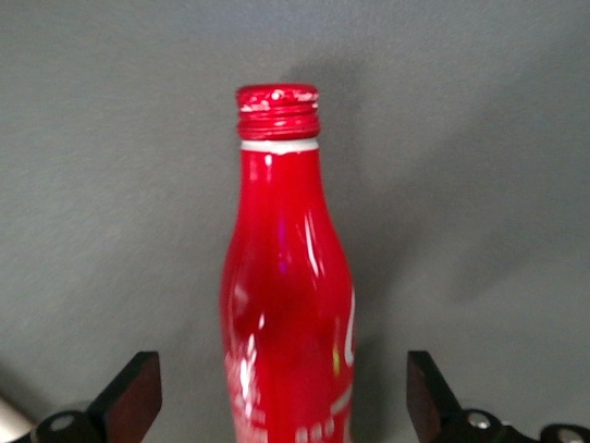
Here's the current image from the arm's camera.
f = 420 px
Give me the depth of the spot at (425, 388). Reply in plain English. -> I'd say 0.113 m.
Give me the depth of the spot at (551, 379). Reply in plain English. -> I'd say 0.192 m.
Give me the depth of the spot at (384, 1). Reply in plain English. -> I'd say 0.153 m.
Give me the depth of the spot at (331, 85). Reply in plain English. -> I'd say 0.161 m.
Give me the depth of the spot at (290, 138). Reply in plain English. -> I'd say 0.133 m.
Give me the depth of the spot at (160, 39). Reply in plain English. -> I'd say 0.158 m.
